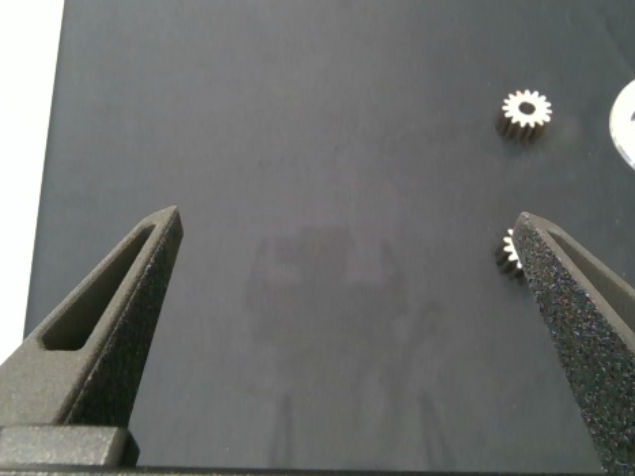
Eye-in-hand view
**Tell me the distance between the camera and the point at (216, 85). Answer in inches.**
18.5

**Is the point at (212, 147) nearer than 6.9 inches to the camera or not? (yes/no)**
no

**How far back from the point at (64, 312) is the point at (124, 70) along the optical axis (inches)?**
16.0

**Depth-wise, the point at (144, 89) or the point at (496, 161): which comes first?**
point at (496, 161)

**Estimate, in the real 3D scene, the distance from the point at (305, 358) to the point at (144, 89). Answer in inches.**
13.3

